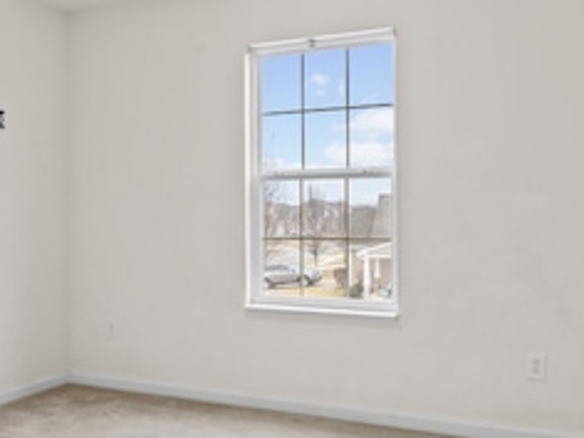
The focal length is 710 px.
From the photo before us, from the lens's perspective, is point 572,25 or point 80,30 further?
point 80,30

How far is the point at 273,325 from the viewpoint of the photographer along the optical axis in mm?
4188

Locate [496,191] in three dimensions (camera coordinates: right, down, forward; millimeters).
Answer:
(1015, -140, 3663)

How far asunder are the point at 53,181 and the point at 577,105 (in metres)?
3.20

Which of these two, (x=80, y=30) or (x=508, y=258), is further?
(x=80, y=30)

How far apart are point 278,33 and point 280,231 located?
1.18 m

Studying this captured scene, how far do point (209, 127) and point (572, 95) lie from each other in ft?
6.71

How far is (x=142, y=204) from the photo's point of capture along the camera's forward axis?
14.9 feet

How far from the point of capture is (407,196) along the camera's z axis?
3855 mm

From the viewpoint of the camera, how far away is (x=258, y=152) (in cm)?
435

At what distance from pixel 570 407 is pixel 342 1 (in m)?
2.42

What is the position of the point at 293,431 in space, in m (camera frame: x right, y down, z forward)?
(-0.01, 1.13, 3.78)

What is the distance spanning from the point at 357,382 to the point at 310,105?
162 centimetres

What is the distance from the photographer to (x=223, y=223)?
170 inches

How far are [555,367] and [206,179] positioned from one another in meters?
2.20

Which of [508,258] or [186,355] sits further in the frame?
[186,355]

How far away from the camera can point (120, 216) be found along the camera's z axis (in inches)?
181

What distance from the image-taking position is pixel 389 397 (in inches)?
154

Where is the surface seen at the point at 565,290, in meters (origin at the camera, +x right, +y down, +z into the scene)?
(1.31, 0.34, 3.54)

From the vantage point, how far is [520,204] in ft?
11.9

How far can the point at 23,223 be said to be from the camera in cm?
440
